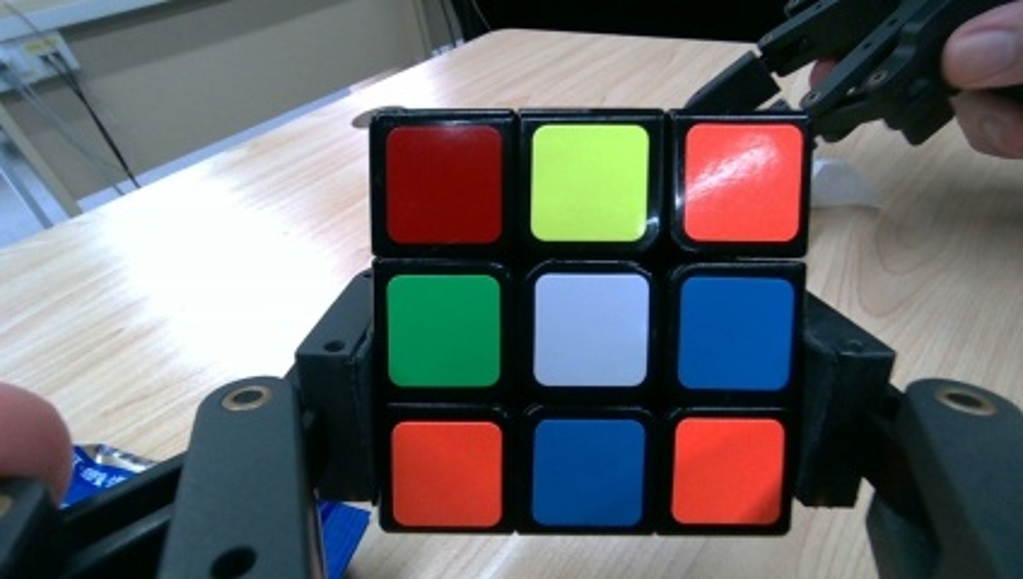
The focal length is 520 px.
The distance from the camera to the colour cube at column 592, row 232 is 2.9 in.
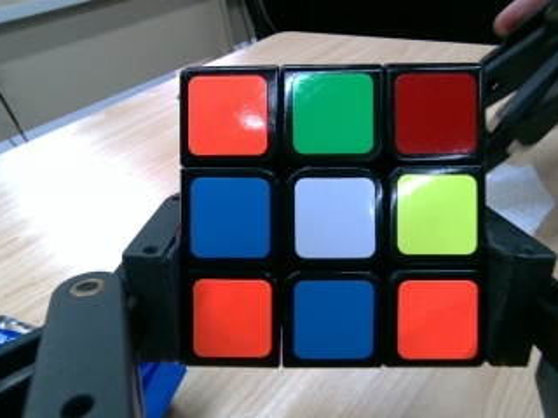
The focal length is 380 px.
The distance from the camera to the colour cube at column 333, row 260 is 3.0 in.
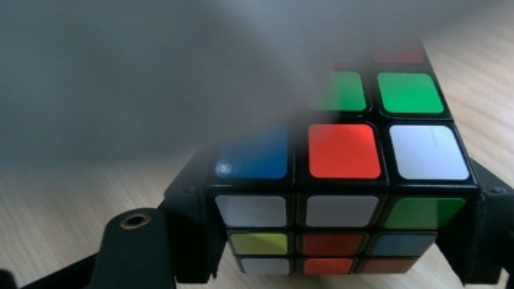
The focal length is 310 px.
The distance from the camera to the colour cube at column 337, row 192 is 2.6 in.
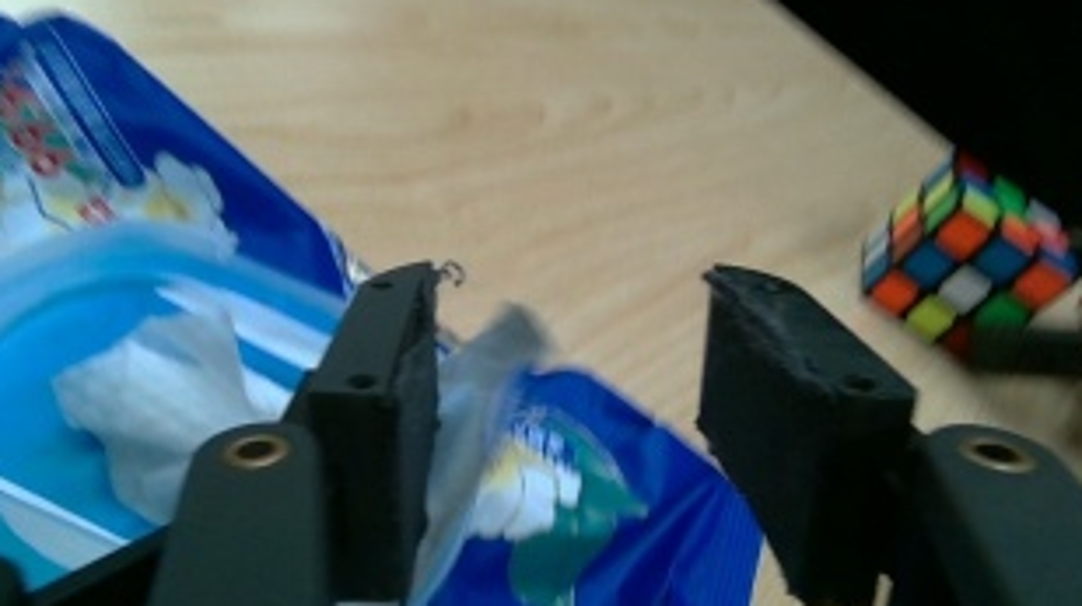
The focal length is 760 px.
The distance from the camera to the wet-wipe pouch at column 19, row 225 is 5.1 in.
